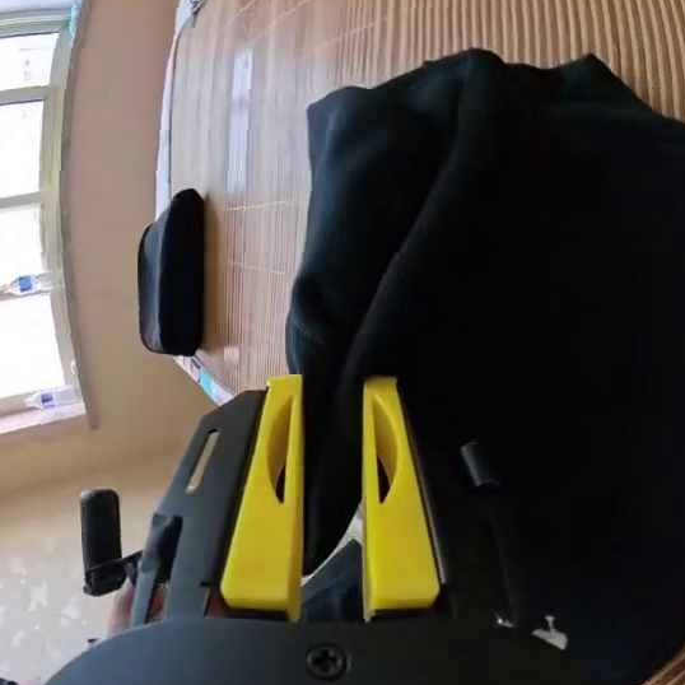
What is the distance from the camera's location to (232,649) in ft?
0.127

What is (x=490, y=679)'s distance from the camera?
0.116 ft

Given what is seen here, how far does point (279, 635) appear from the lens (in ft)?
0.137

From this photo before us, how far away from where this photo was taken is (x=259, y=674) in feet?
0.118

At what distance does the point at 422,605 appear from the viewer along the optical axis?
53 millimetres

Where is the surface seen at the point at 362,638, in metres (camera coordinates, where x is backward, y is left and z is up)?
(-0.042, -0.004, -0.045)

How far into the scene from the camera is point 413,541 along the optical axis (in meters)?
0.065

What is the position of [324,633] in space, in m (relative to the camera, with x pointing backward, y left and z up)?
(-0.043, 0.002, -0.045)

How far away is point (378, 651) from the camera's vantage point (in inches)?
1.59

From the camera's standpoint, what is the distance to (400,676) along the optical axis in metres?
0.037

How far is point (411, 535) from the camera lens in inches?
2.62
